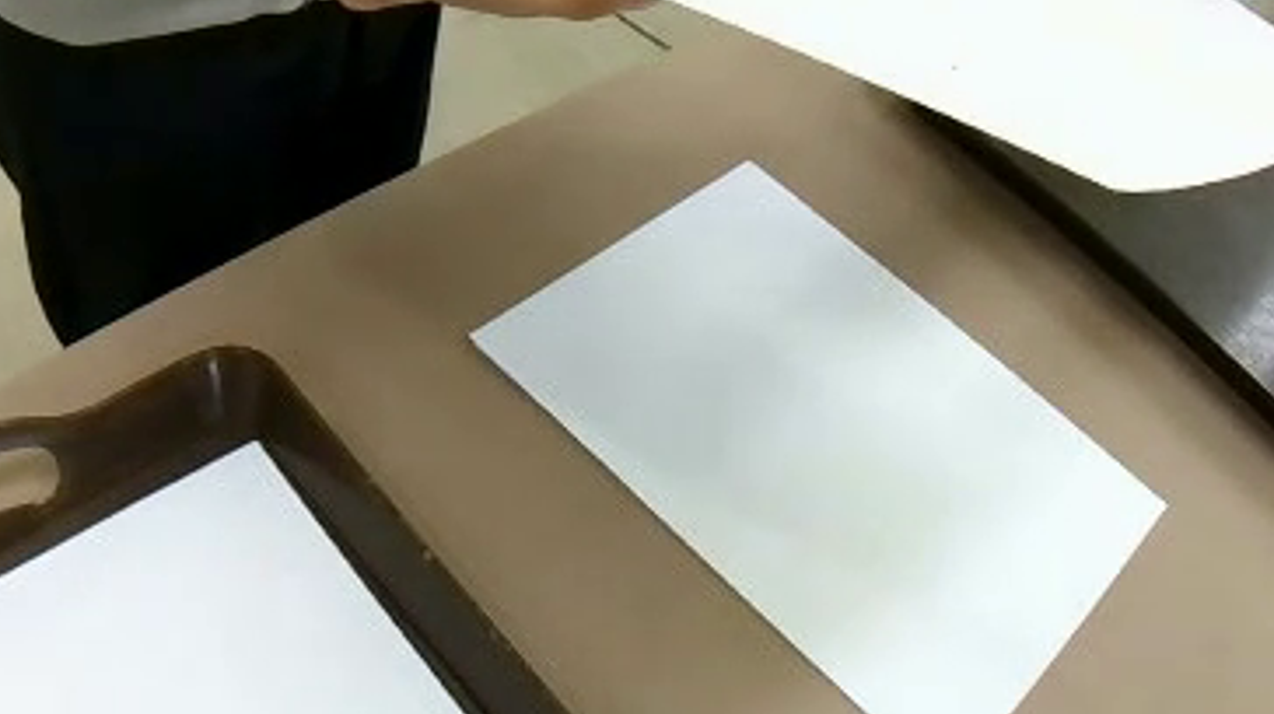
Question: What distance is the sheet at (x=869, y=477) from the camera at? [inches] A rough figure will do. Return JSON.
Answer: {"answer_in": 23}

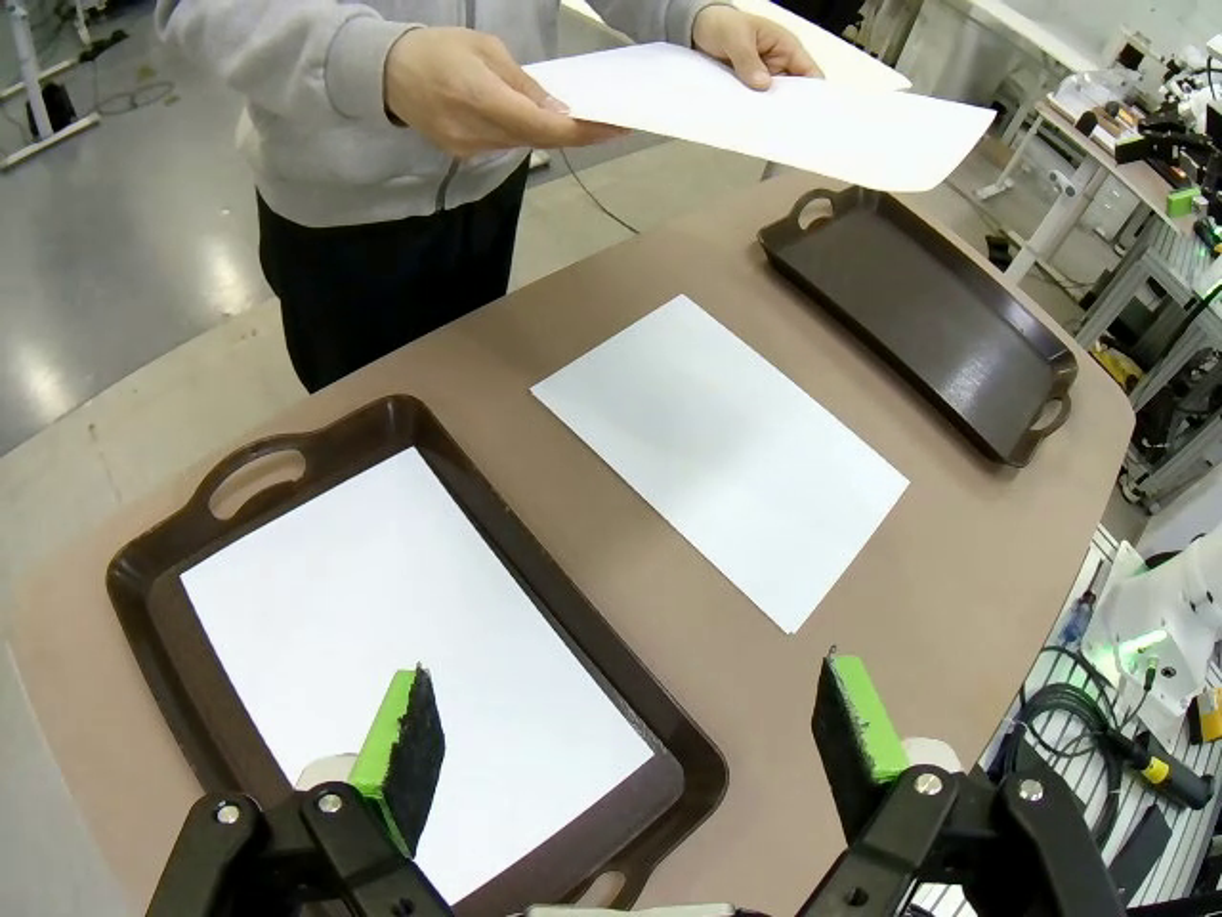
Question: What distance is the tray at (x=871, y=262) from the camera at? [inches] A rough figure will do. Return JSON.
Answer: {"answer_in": 31}

